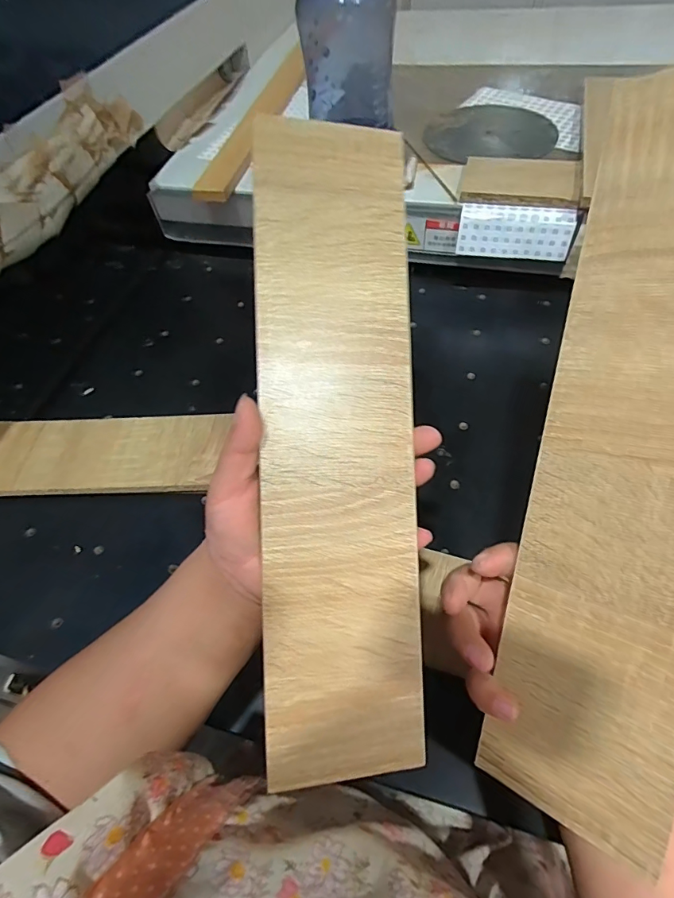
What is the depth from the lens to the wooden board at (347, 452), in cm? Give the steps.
Edge pixels: (330, 124), (347, 780)
Actual span across the view ≈ 37.9 cm
Span in pixels = √((347 − 330)² + (780 − 124)²) = 656 px
Focal length ≈ 450 px
Distance = focal length × actual span ÷ span in pixels = 450 × 37.9 ÷ 656 = 26.0 cm
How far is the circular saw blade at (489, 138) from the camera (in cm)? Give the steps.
Edge pixels: (422, 139), (557, 129)
Actual span across the view ≈ 19.3 cm
Span in pixels = √((557 − 422)² + (139 − 129)²) = 135 px
Distance = focal length × actual span ÷ span in pixels = 450 × 19.3 ÷ 135 = 64.3 cm
